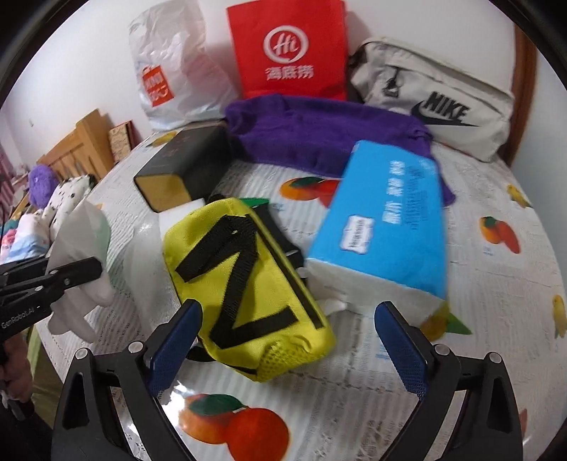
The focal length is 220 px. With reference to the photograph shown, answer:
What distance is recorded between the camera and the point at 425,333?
0.436 ft

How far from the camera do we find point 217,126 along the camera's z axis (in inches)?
9.62

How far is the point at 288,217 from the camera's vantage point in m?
0.219

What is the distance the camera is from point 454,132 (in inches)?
11.05

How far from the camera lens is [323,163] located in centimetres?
24.5

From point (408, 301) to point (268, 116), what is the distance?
0.408m

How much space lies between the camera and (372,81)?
1.041ft

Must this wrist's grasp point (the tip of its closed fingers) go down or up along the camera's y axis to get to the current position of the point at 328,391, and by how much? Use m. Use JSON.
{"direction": "down", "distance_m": 0.063}

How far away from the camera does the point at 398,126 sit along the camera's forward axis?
1.033ft

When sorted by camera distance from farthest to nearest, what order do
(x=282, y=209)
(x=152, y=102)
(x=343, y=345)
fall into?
1. (x=152, y=102)
2. (x=282, y=209)
3. (x=343, y=345)

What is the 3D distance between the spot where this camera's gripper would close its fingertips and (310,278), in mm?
21

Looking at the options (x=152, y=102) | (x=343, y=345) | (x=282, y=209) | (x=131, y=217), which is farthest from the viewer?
(x=152, y=102)

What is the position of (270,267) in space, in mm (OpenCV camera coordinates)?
(-9, 14, 115)

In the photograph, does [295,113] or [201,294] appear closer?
[201,294]

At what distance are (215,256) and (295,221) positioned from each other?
4.60 inches

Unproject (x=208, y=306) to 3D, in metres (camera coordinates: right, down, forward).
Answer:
(-0.045, 0.037, 0.115)

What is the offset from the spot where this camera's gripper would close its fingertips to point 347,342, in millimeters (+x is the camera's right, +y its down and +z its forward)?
(41, 35, 10)

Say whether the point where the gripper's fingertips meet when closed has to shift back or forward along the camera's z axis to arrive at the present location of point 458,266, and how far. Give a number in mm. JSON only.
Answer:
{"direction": "forward", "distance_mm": 35}

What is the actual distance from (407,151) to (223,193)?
8.32 inches

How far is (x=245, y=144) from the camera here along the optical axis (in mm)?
270

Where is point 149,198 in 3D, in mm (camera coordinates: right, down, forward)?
(-168, -51, 222)

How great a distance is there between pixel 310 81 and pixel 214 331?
0.454 m

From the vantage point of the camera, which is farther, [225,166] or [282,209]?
[225,166]

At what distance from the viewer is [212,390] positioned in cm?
12.2

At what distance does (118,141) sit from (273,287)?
964 mm

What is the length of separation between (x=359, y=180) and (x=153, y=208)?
240mm

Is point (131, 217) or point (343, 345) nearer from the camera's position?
point (343, 345)
